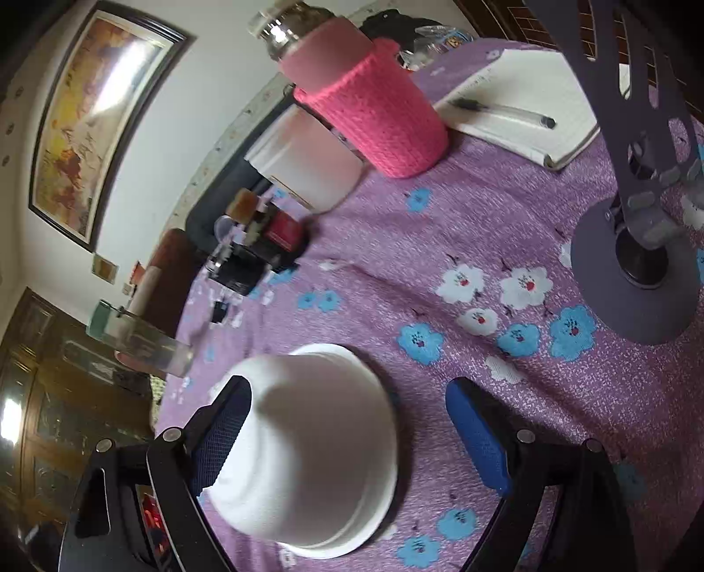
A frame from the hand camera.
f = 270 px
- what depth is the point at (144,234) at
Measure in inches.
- about 63.7 inches
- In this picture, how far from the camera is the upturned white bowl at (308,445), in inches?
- about 4.2 inches
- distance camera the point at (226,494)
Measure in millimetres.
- about 105 millimetres
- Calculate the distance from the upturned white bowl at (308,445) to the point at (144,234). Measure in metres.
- about 2.261 metres
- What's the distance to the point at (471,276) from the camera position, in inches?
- about 5.4 inches
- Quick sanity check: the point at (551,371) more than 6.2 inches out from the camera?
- no
